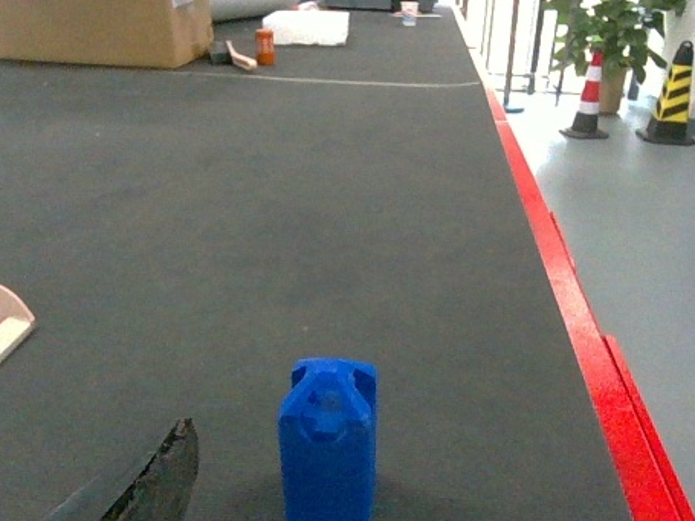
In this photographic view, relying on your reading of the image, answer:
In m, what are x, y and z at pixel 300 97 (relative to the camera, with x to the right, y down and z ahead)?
(-0.093, -0.332, 1.259)

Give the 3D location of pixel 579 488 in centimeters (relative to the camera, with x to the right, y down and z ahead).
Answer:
(13.7, 13.5, 34.8)

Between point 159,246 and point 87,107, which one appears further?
point 87,107

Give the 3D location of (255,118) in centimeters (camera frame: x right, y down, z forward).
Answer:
(-16.0, -25.3, 110.9)

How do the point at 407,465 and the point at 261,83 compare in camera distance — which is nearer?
the point at 407,465

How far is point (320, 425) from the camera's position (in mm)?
298

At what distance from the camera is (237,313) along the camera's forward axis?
1.754 ft

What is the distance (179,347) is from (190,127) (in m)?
0.649

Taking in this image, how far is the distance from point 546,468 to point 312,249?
0.358m

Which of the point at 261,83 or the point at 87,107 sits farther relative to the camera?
the point at 261,83

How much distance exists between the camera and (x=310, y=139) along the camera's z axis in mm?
1006

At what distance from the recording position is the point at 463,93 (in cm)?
131.9

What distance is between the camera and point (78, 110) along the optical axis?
1.136 meters

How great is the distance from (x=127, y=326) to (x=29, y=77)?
43.03 inches

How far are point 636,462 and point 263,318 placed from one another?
1.008ft

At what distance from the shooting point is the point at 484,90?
1.378 metres

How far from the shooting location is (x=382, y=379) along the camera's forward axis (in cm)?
44.7

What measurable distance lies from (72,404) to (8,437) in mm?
42

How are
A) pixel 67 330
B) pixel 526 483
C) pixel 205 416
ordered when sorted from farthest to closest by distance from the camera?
pixel 67 330 → pixel 205 416 → pixel 526 483

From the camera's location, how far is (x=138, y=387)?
17.62 inches

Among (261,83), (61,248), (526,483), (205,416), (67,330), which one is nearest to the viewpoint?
(526,483)

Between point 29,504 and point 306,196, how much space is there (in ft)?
1.673

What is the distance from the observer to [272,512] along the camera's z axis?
0.340m
